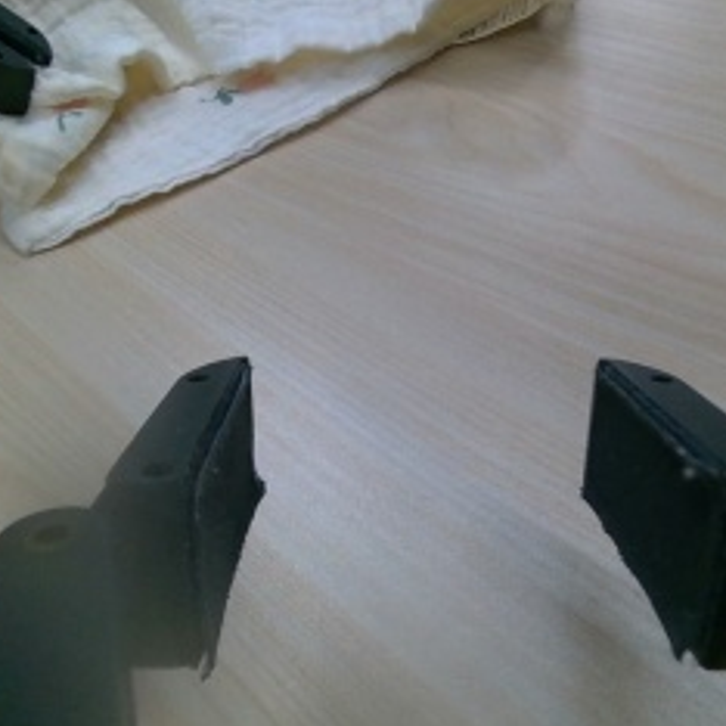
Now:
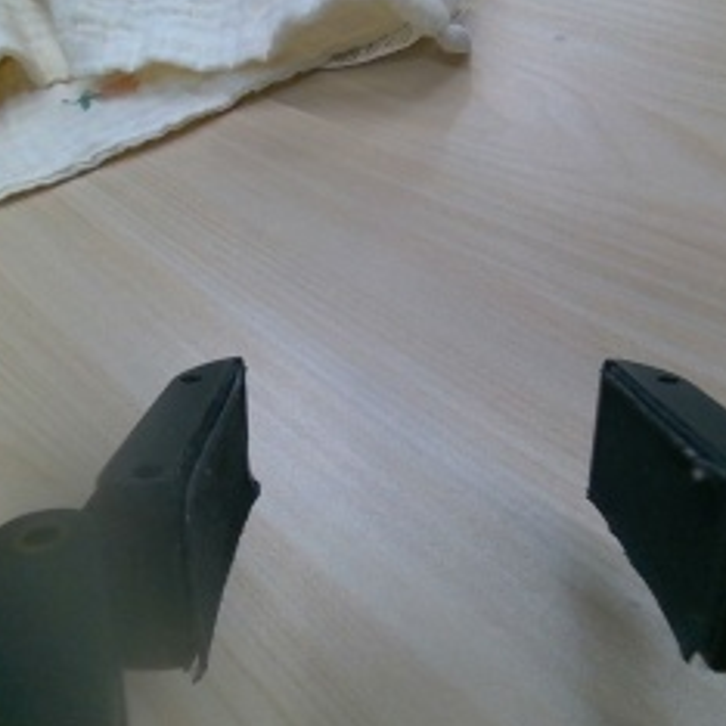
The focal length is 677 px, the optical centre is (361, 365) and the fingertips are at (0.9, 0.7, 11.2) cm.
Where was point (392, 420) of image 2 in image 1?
[368, 433]
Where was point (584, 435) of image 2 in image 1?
[553, 443]
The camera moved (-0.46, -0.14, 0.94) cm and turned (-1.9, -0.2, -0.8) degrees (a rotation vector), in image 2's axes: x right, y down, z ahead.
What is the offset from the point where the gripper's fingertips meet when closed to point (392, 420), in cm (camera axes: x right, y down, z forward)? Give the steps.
Same point in image 1: (368, 433)
Lens distortion: small
Corrected for the turn = (368, 433) rotated by (1.9, 0.2, 0.8) degrees = (370, 411)
Parallax in x = 370 - 392 = -22 px
Pixels from centre = 370 - 361 = 9 px
Depth = (focal length × move right - pixels from centre × move ahead) / parallax = (677 × (-0.46) - 9 × 0.94) / (-22) = (-311.42 - 8.46) / (-22) = -319.88 / (-22) = 14.5 cm
Right of the camera = (x - centre x) × depth / focal length = (392 - 361) × 14.5 / 677 = 0.7 cm
Down from the camera = (y - centre y) × depth / focal length = (420 - 365) × 14.5 / 677 = 1.2 cm
From the fingertips = (right, down, depth) - fingertips = (0.7, 1.2, 14.5) - (0.9, 0.7, 11.2) = (-0.2, 0.5, 3.3) cm
If I closed now, would that point be between the fingertips? no
